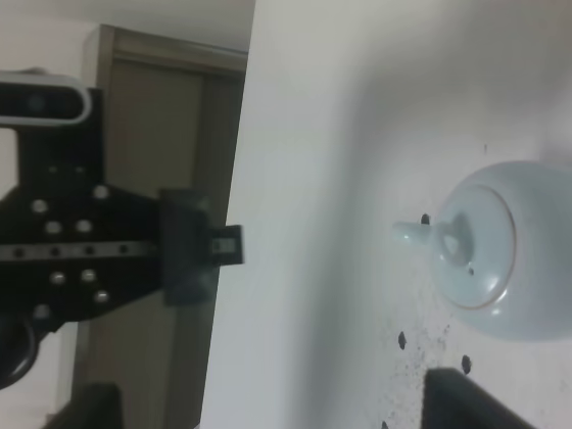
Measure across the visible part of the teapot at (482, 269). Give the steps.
Real size ~ 7.0 cm
Edge pixels: (482, 169), (482, 330)
Size in pixels = 330 - 169 = 161 px
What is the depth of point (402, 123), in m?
0.449
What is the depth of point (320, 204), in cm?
58.0
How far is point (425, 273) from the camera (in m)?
0.407
